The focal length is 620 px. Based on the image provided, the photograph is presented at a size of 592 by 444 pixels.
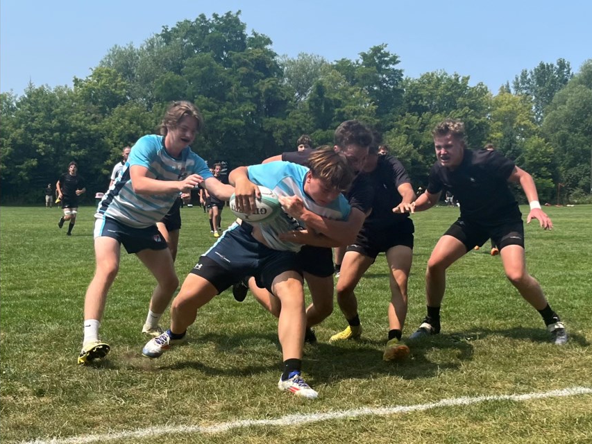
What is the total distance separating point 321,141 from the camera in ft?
215

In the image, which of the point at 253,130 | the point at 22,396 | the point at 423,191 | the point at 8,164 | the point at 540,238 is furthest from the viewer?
the point at 253,130

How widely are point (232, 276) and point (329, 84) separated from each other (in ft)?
225

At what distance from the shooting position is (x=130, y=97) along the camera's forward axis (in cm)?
7941

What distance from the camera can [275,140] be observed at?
2662 inches

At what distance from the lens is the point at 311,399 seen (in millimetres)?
4159

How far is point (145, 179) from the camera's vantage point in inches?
196

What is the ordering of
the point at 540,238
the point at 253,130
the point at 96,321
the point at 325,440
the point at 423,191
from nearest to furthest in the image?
the point at 325,440 < the point at 96,321 < the point at 423,191 < the point at 540,238 < the point at 253,130

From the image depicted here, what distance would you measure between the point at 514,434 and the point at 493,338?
253cm

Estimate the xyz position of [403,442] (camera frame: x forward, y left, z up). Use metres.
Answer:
(3.41, -0.59, -1.21)

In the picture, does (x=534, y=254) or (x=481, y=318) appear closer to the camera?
(x=481, y=318)

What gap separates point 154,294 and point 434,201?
2.89m

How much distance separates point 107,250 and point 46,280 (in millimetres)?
5049

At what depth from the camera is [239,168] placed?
4686 millimetres

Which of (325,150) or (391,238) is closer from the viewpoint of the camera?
(325,150)

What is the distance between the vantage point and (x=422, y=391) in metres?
4.33

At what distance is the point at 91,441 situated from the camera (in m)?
3.46

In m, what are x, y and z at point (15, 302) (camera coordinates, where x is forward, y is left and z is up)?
(7.81, 3.47, -1.00)

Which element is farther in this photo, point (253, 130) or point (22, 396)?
point (253, 130)

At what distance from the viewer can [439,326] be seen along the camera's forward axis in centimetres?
632

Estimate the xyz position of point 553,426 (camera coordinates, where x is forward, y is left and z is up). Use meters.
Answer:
(3.63, -1.51, -1.20)

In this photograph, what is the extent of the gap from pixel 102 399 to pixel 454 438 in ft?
7.47

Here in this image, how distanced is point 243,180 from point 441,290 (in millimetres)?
2779
